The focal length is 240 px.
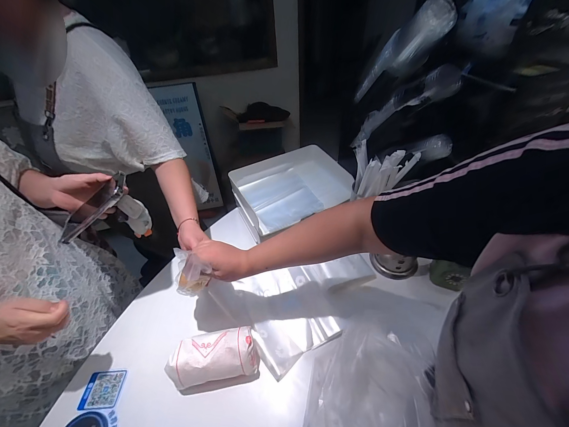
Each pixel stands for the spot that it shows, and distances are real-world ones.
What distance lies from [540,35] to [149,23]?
1.294 metres

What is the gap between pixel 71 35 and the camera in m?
0.487

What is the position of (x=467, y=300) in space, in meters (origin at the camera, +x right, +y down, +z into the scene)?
(0.189, 0.090, 0.252)

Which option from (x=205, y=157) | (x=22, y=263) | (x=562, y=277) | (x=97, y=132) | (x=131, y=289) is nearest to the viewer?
(x=562, y=277)

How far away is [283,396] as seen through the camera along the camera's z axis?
475 millimetres

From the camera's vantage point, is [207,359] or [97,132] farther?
[97,132]

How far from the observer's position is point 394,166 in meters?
0.511

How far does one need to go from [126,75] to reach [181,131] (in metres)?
0.942

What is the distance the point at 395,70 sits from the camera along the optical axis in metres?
0.511

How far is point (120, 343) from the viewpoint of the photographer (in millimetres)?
557

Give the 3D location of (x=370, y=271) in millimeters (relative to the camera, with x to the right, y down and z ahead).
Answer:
(216, 146, 610)

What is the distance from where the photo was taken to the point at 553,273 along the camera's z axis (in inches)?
7.18

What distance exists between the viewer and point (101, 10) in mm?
1009

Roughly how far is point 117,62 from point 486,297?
73.7cm

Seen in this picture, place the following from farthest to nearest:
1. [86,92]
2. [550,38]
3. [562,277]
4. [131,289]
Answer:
[131,289]
[86,92]
[550,38]
[562,277]

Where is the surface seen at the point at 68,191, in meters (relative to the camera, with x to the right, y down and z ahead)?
(-0.423, -0.042, 0.477)

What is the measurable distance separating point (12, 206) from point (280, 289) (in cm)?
56.0

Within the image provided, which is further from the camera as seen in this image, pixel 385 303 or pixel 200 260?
pixel 385 303

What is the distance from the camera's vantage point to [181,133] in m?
1.432

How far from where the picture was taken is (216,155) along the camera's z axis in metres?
1.603

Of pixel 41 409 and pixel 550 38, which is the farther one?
pixel 41 409

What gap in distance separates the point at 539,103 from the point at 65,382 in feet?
3.795

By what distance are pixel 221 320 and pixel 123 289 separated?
35.7 centimetres
